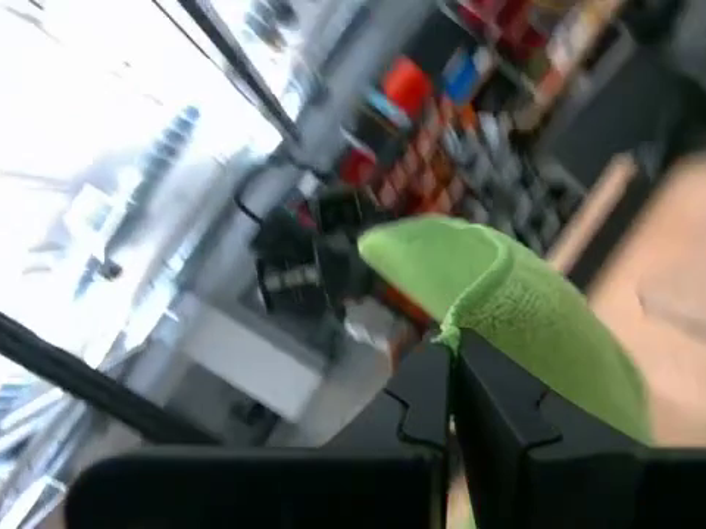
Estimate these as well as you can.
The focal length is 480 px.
Question: What's the depth of pixel column 656, row 90 in this frame? Report lengths in centimeters.
Answer: About 179.2 cm from the camera.

Question: Answer this for the image: pixel column 564, row 460 closer to the camera than pixel column 668, row 338? Reply YES or NO.
Answer: YES.

Question: For this image, is pixel column 514, row 479 less than 3 cm away from the camera? Reply YES or NO.
Answer: NO.

Question: How do pixel column 693, row 31 and pixel column 671, row 325 compare, which is closer to the camera?
Answer: Pixel column 671, row 325 is nearer the lens.

